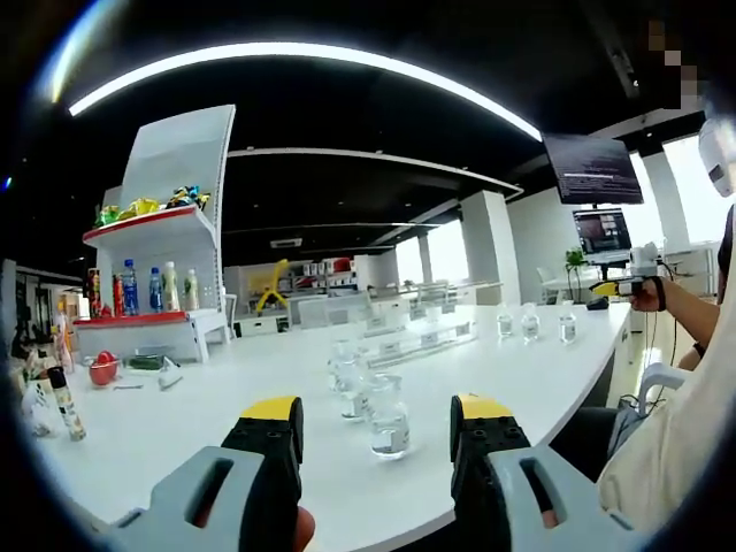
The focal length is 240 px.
- The point at [527, 431] — depth?
(A) 385mm (B) 192mm
- (B) 192mm
- The point at [234, 434] — depth?
(A) 69mm (B) 114mm (C) 188mm (D) 312mm
- (A) 69mm
- The point at [398, 110] — depth?
(A) 1134mm (B) 10326mm (C) 4945mm (D) 2368mm
- (D) 2368mm
